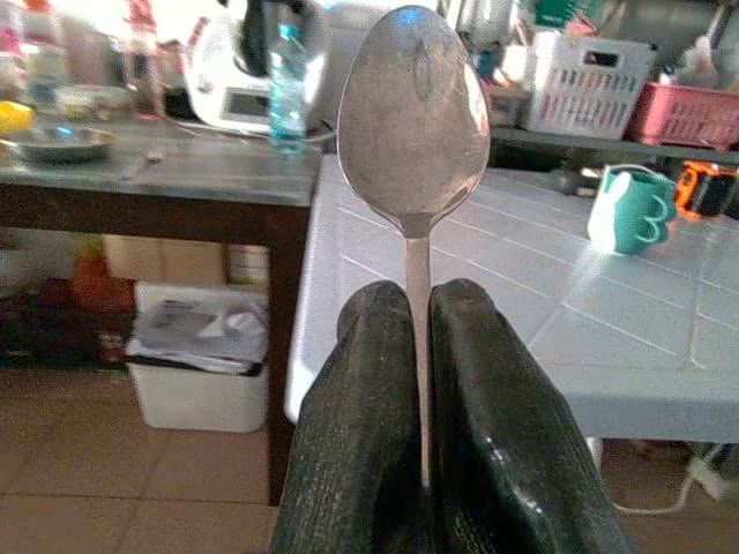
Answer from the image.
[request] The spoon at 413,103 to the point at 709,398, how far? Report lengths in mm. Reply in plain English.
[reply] About 334 mm, straight-line.
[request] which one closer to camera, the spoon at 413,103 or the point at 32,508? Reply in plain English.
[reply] Looks like the spoon at 413,103.
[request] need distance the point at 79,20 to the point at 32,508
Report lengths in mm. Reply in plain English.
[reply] My estimate is 1106 mm.
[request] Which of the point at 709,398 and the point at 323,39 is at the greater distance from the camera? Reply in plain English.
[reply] It would be the point at 323,39.
